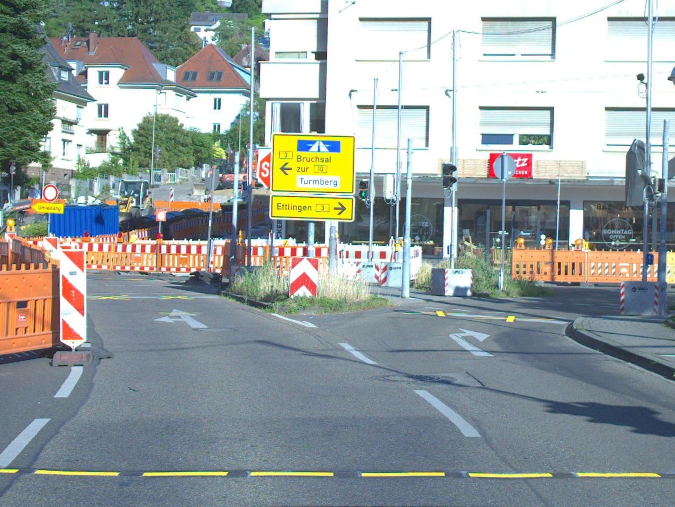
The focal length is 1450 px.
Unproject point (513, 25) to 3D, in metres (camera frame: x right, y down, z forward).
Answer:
(5.97, -7.67, 48.81)

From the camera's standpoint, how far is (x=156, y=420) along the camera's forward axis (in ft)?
37.9

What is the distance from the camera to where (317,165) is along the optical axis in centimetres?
2914

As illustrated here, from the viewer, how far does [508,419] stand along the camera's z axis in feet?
39.0

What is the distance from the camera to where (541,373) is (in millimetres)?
15813

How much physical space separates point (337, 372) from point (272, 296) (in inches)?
514

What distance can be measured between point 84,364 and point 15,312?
949 mm

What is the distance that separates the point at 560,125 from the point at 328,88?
8206mm

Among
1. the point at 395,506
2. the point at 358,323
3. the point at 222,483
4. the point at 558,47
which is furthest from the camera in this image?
the point at 558,47

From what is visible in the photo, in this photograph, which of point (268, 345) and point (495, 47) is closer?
point (268, 345)

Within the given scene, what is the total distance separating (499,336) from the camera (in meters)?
21.3

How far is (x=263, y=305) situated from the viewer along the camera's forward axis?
93.8 feet

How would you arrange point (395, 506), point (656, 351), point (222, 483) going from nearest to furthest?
point (395, 506) → point (222, 483) → point (656, 351)

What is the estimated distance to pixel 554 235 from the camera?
48.5 m

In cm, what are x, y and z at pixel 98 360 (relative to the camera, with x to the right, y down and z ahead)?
(-267, 118, 1618)

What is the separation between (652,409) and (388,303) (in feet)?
51.8

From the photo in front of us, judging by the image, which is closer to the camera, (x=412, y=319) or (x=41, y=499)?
(x=41, y=499)

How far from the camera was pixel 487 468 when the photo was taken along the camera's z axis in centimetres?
960

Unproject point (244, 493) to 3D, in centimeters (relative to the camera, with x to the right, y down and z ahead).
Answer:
(-54, 139, 844)

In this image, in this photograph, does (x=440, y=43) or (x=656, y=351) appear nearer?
(x=656, y=351)

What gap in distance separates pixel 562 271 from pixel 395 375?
27139mm

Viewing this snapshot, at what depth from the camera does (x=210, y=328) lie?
22214 mm

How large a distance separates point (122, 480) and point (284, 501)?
1251 mm
